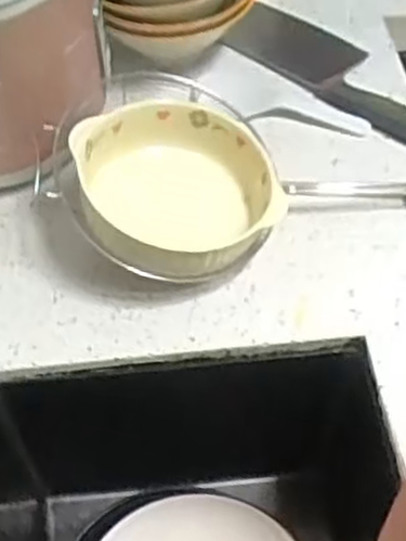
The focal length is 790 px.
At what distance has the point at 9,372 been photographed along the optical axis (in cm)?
63.1

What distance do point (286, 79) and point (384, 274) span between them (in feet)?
0.912

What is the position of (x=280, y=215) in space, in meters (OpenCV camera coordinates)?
(0.071, -0.047, 0.751)

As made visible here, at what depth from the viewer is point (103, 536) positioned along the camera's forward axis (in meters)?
0.617

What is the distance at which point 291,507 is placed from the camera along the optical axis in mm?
783

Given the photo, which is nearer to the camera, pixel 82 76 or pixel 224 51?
pixel 82 76

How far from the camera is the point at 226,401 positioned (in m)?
0.759

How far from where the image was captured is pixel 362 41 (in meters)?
0.924

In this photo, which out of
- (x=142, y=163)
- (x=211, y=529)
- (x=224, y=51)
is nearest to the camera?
(x=211, y=529)

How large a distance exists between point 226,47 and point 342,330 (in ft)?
1.254

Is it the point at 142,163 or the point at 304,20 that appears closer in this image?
the point at 142,163

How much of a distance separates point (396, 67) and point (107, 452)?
19.49 inches

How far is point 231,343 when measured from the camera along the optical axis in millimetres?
649

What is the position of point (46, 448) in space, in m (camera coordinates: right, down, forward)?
(-0.151, 0.169, 0.739)

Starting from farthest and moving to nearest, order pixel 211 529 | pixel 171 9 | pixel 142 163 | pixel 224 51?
pixel 224 51 → pixel 171 9 → pixel 142 163 → pixel 211 529

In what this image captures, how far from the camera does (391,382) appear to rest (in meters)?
0.618

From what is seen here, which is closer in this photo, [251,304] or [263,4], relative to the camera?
[251,304]

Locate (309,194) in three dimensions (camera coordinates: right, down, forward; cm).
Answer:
(9.6, -6.5, 75.3)

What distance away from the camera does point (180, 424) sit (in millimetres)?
759

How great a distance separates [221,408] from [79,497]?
0.169 metres

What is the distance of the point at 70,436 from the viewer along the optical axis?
2.432 ft

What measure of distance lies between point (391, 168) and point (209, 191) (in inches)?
7.37

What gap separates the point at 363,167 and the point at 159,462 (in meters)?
0.343
